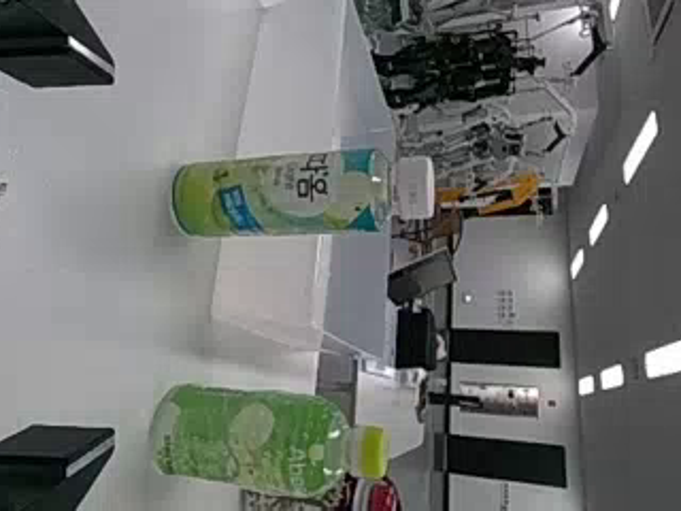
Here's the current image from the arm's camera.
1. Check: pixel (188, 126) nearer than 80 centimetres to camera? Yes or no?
yes
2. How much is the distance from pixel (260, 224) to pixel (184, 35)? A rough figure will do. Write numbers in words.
sixteen centimetres
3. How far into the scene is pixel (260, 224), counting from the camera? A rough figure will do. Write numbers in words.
thirty-one centimetres
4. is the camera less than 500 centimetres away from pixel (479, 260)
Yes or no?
no
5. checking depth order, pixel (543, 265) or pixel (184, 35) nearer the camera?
pixel (184, 35)
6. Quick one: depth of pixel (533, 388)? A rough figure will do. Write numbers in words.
six hundred ninety-three centimetres
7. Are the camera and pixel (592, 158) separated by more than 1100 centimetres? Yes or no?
no
